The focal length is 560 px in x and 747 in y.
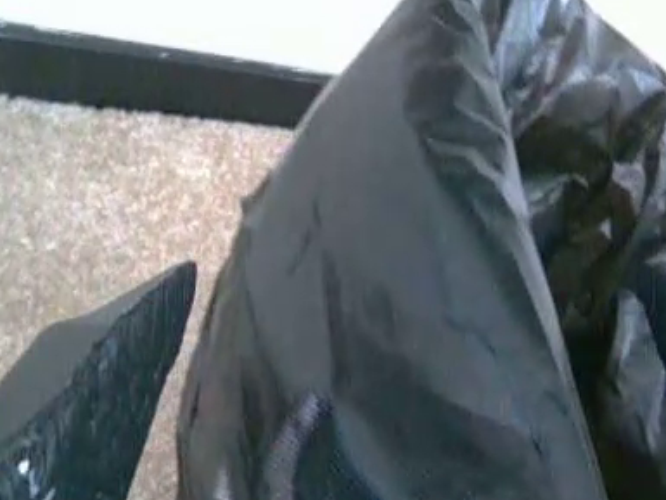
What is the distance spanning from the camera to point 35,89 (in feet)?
1.43

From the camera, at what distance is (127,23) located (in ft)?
1.39

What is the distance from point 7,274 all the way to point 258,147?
0.21 metres

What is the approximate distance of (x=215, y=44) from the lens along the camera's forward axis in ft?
1.50

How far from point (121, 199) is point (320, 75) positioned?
0.606ft

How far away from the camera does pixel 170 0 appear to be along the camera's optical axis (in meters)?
0.42

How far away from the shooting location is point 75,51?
425mm

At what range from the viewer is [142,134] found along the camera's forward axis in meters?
0.47

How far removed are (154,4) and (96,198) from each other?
0.11 m

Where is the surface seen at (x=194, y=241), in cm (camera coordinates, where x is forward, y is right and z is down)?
(44.9, -10.6, -0.5)

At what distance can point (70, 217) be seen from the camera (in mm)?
418

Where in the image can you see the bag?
(431, 383)

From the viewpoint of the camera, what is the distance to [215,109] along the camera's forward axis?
19.52 inches

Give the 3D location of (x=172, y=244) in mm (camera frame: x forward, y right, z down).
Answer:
(441, -122, -3)

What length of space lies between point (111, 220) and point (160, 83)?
0.305 feet
